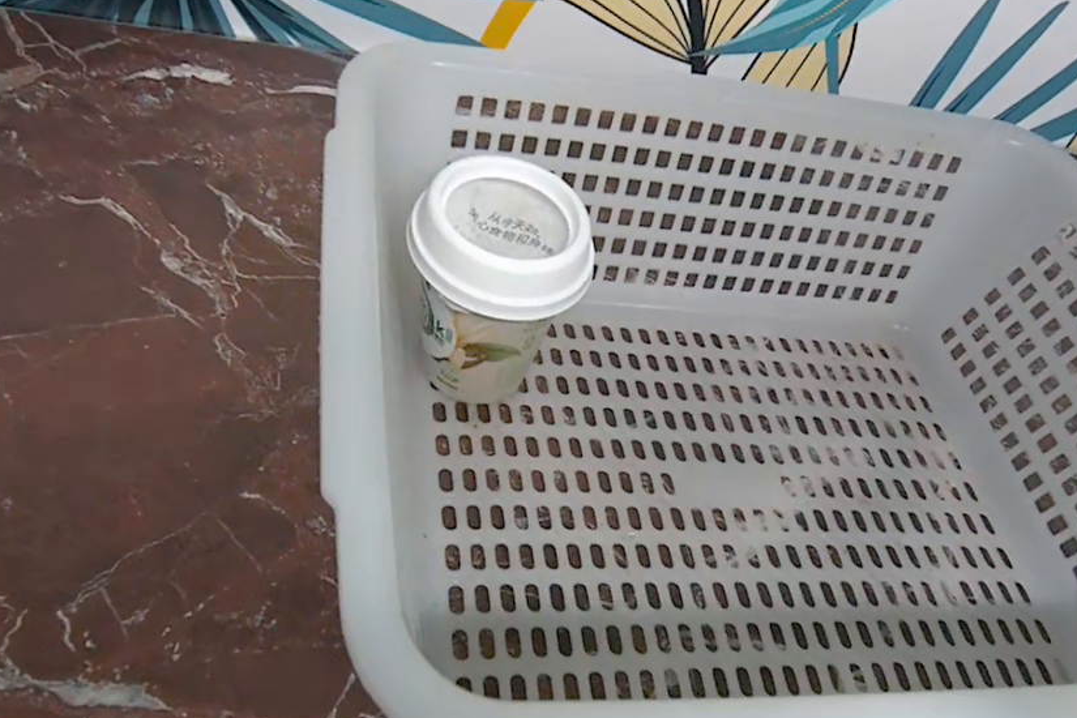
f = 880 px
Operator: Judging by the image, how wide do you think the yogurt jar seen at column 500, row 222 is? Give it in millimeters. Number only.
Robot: 65
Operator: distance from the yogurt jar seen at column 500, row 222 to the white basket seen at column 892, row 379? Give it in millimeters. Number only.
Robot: 230
